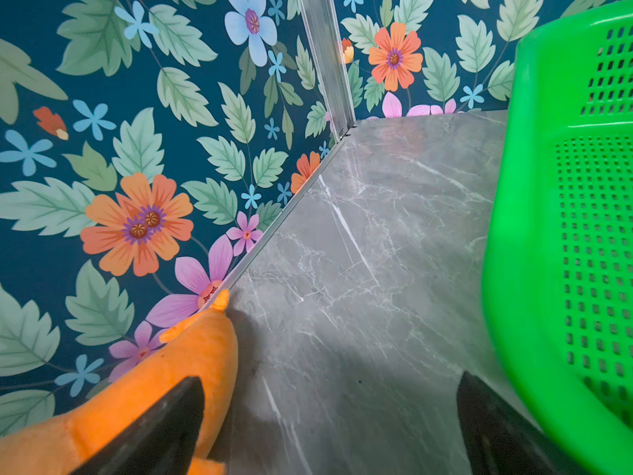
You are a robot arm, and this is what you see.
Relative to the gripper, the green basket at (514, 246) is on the right.
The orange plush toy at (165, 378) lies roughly 11.7 cm from the fingertips.
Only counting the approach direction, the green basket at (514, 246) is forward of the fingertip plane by 2.9 cm.
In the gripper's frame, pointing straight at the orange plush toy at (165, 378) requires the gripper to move down.
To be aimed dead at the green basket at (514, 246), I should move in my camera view up.
